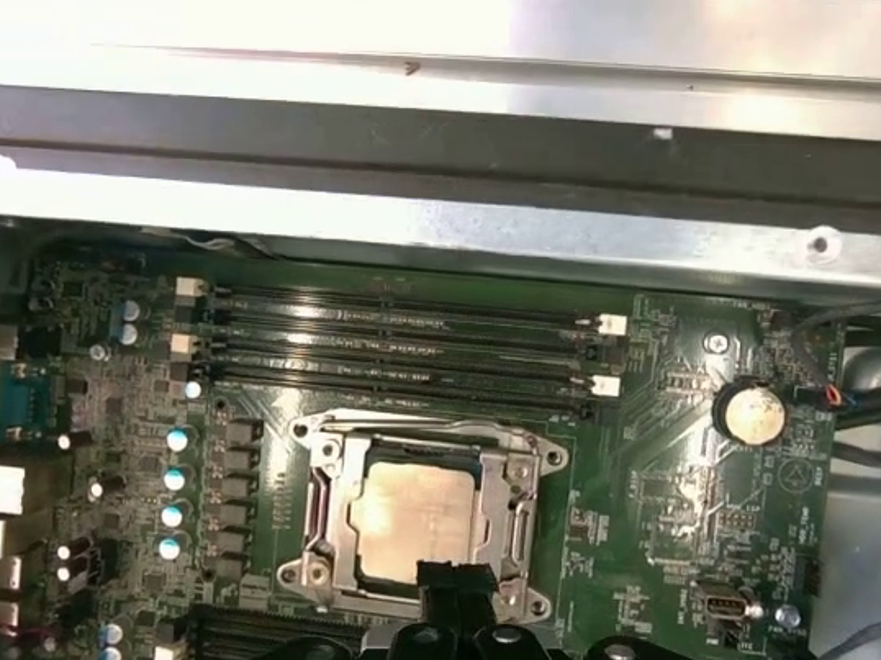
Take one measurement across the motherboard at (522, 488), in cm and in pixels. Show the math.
True span ≈ 28.4 cm
Endpoints: (71, 488), (824, 488)
Span in the image = 824 − 71 = 753 px
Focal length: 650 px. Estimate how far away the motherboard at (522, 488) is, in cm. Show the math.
Distance = focal length × true span / span in the image = 650 × 28.4 / 753 = 24.5 cm
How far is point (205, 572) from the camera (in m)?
0.251
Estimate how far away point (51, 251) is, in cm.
25.4
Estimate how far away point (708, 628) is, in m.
0.234
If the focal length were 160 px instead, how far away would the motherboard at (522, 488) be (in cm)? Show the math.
Distance = focal length × true span / span in the image = 160 × 28.4 / 753 = 6.0 cm
